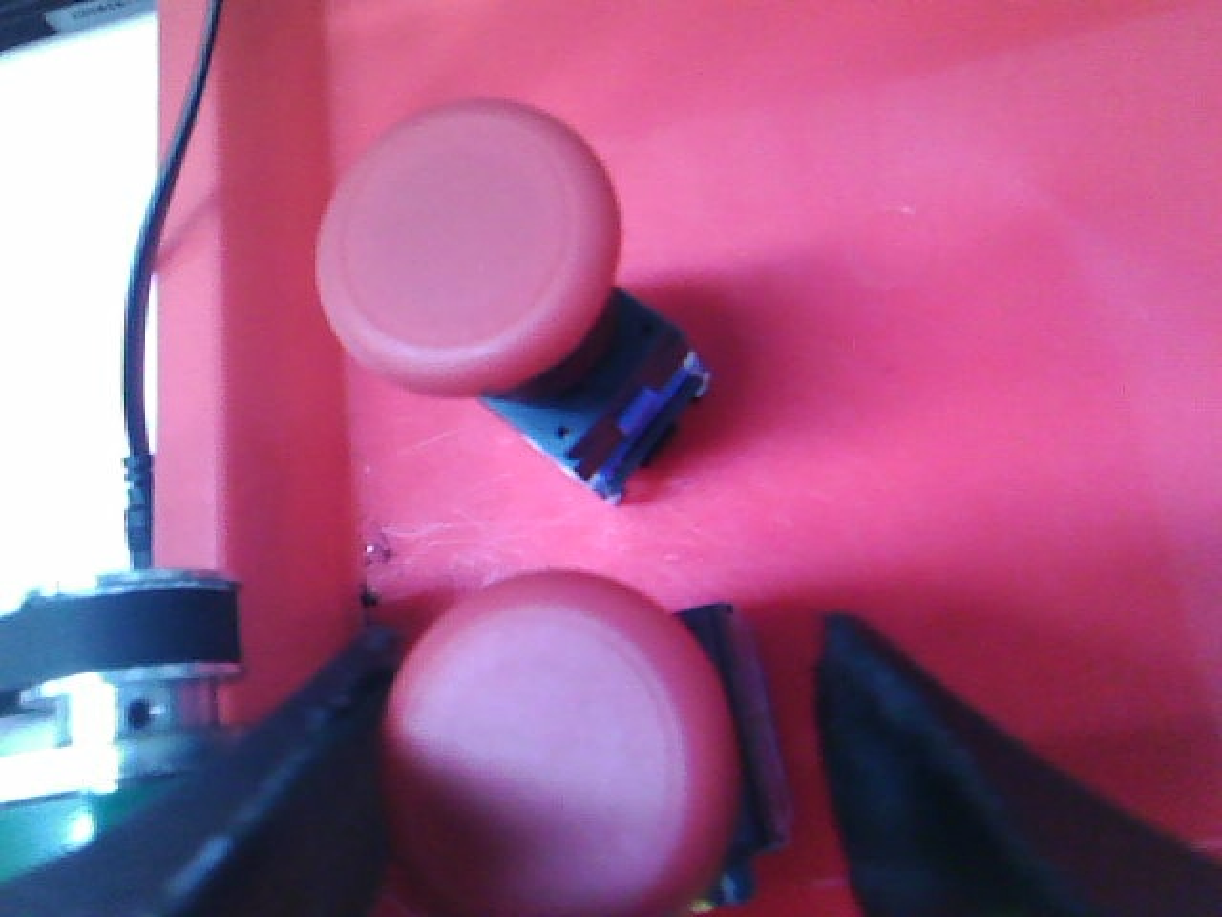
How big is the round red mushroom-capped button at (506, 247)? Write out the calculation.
Actual span ≈ 3.8 cm
Endpoints: (319, 247), (617, 247)
Span in the image = 617 - 319 = 298 px
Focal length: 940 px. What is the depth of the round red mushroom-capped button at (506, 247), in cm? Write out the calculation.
Distance from the camera = focal length * actual span / span in the image = 940 * 3.8 / 298 = 12.0 cm
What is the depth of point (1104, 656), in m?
0.16
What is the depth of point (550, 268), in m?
0.11
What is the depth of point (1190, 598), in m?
0.16
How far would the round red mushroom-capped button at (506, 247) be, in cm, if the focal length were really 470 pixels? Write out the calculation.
Distance from the camera = focal length * actual span / span in the image = 470 * 3.8 / 298 = 6.0 cm
